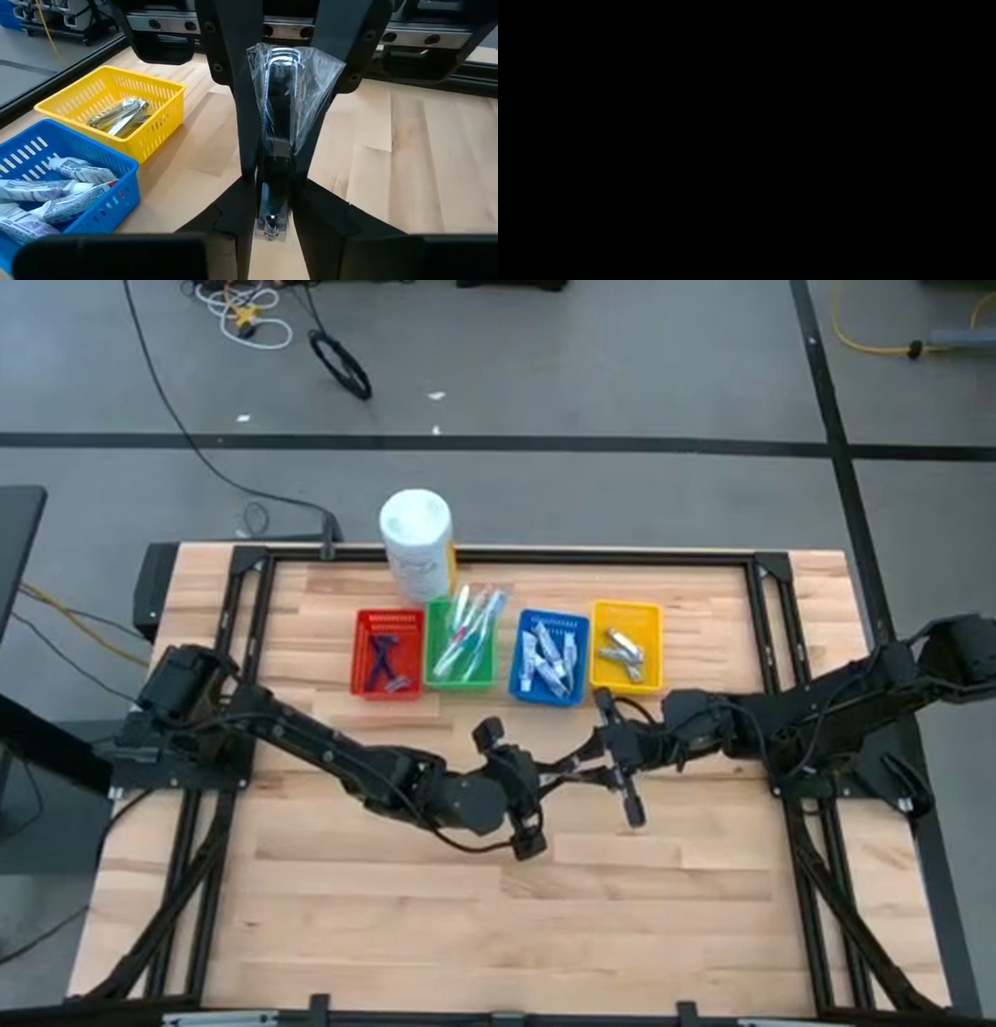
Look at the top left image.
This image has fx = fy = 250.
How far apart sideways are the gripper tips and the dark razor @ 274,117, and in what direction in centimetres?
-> Left by 0.2 cm.
